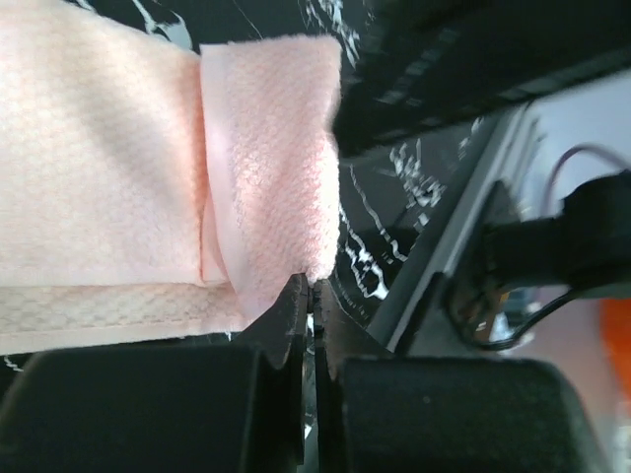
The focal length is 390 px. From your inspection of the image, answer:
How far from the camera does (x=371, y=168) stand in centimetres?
28.2

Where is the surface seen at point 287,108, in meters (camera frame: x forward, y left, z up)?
(0.164, 0.013, 0.056)

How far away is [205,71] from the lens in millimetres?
173

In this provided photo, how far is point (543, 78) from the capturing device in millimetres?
73

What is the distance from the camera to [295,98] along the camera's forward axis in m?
0.165

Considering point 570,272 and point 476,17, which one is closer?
point 476,17

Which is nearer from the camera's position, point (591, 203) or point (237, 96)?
point (237, 96)

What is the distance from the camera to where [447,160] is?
0.364 m

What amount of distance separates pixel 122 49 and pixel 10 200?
0.258ft

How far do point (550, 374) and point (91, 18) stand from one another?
0.644ft

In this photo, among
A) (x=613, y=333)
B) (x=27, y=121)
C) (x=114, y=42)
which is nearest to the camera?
(x=27, y=121)

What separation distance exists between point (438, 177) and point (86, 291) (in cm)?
29.3

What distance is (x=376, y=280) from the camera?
0.266 metres

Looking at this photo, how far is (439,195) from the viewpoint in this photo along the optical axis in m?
0.344

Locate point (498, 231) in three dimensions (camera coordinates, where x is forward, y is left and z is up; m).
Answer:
(0.356, -0.169, 0.008)

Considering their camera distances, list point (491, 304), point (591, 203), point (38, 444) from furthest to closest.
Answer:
point (491, 304) → point (591, 203) → point (38, 444)

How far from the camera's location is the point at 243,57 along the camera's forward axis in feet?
0.575

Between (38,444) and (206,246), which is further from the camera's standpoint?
(206,246)

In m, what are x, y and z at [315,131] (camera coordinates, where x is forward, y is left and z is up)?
(0.155, 0.000, 0.044)

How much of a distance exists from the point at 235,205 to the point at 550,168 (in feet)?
1.900

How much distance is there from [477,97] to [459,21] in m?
0.016

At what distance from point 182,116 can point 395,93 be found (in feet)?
0.383

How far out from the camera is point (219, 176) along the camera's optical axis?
0.163 m
